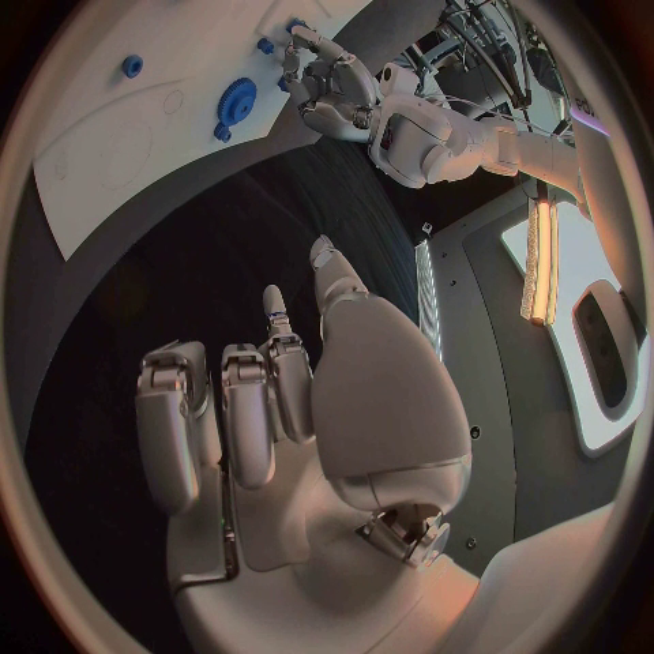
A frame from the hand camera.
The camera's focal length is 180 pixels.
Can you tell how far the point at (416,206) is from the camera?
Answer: 246.2 centimetres
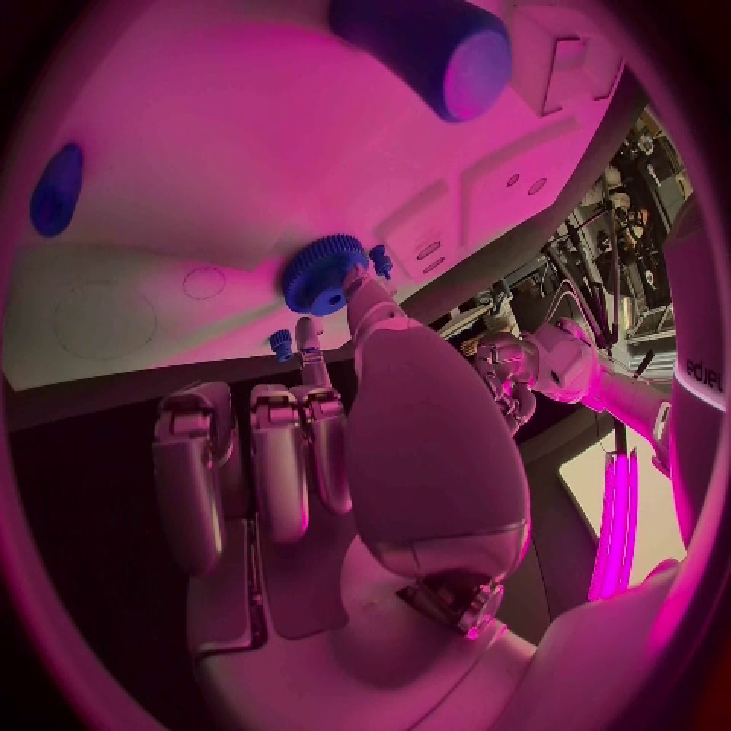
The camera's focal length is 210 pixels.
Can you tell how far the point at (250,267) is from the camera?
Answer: 9.9 centimetres
